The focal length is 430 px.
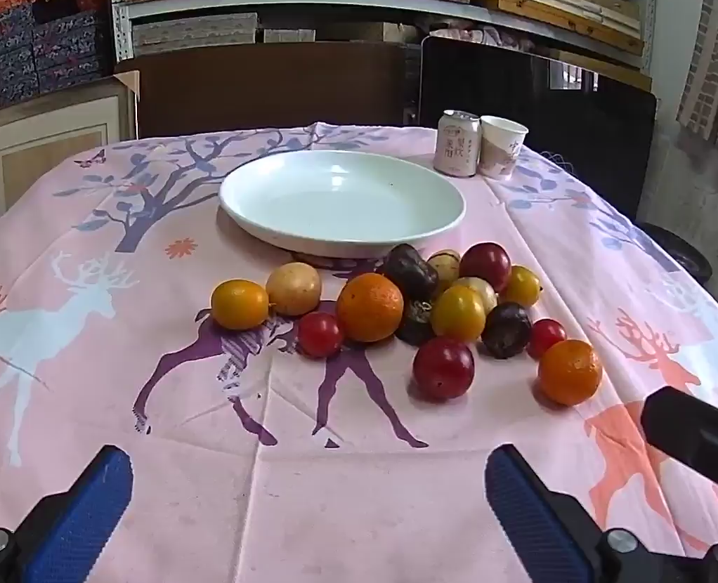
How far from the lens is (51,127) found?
1033 millimetres

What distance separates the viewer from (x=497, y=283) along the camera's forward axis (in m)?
0.319

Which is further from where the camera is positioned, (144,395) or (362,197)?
(362,197)

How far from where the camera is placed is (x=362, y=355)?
0.292 metres

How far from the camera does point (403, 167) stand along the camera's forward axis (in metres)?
0.531

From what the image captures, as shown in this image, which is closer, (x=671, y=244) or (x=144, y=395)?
(x=144, y=395)

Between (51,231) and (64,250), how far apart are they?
65 mm

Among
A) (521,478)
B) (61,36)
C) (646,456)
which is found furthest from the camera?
(61,36)

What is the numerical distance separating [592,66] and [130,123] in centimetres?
155.1

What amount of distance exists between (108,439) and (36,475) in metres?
0.050

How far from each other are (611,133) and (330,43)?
1025 millimetres

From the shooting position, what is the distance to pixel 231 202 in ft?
1.366

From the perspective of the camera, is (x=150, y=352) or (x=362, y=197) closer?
(x=150, y=352)

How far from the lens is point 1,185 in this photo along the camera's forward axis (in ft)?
3.392

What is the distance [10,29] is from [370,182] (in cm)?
146.8

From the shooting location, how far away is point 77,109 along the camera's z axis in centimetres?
104.0

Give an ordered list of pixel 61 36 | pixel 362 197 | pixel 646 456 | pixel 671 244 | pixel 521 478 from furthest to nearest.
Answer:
pixel 671 244 > pixel 61 36 > pixel 362 197 > pixel 646 456 > pixel 521 478

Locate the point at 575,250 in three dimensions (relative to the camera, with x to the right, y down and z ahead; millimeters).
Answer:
(241, -49, 438)

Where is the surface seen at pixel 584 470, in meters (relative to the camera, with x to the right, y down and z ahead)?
(0.140, 0.103, 0.220)

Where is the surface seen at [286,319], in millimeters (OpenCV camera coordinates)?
(-53, 21, 315)

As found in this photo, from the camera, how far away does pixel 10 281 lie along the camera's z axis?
0.311 meters

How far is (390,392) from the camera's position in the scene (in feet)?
0.873

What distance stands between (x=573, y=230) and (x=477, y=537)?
0.404m
